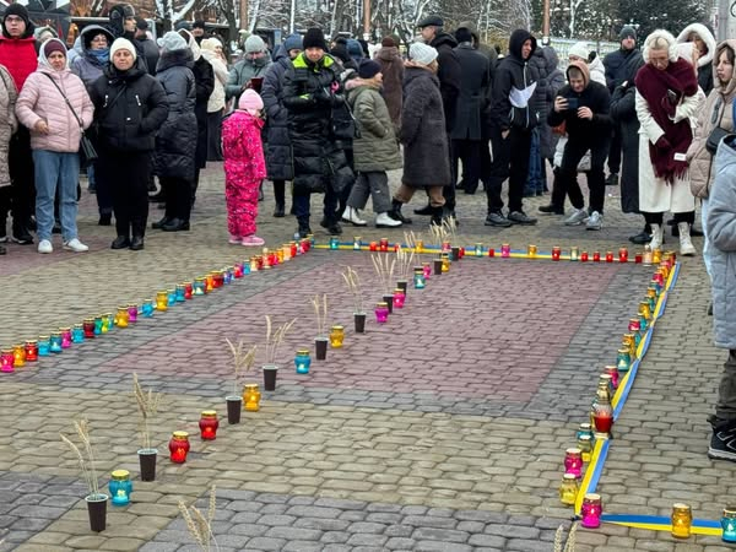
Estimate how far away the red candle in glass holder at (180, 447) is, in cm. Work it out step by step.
Edge pixels: (179, 430), (179, 464)
Real span ~ 16.5 cm
Span in pixels = 464 - 430 = 34 px
Focal length ~ 1410 px
Depth = focal length * real span / span in pixels = 1410 * 16.5 / 34 = 684.3 cm
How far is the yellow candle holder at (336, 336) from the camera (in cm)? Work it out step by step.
Edge pixels: (338, 325), (335, 348)
Real span ~ 16.4 cm
Span in pixels = sqrt((338 - 335)**2 + (348 - 325)**2) = 23 px
Depth = focal length * real span / span in pixels = 1410 * 16.4 / 23 = 1005.4 cm
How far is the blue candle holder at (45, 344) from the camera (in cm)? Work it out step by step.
Edge pixels: (43, 335), (45, 355)
Real span ~ 13.7 cm
Span in pixels = sqrt((45 - 43)**2 + (355 - 335)**2) = 20 px
Depth = focal length * real span / span in pixels = 1410 * 13.7 / 20 = 965.9 cm
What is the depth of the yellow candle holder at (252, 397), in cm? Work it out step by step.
Edge pixels: (252, 383), (252, 411)
Real span ~ 16.3 cm
Span in pixels = 411 - 383 = 28 px
Depth = focal length * real span / span in pixels = 1410 * 16.3 / 28 = 820.8 cm
